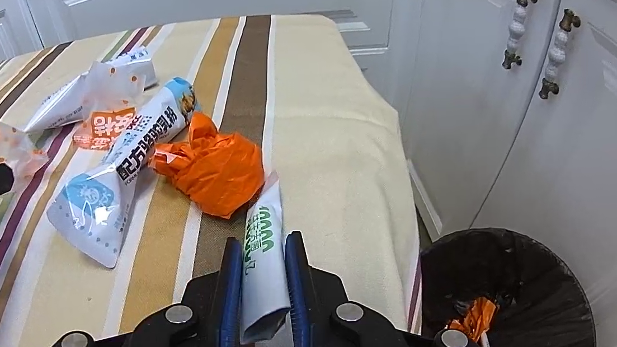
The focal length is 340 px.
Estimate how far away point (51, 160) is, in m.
0.226
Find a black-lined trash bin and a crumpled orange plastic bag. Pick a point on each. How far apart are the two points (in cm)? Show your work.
Black-lined trash bin: at (532, 290), depth ≈ 31.6 cm
Crumpled orange plastic bag: at (215, 170), depth ≈ 16.1 cm
Offset in the image plane ≈ 39.9 cm
Depth offset = 31.6 - 16.1 = 15.5 cm
Straight-line distance = √(offset in the image plane² + depth offset²) = √(39.9² + 15.5²) = 42.8 cm
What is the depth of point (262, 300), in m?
0.101
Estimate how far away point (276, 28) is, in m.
0.357
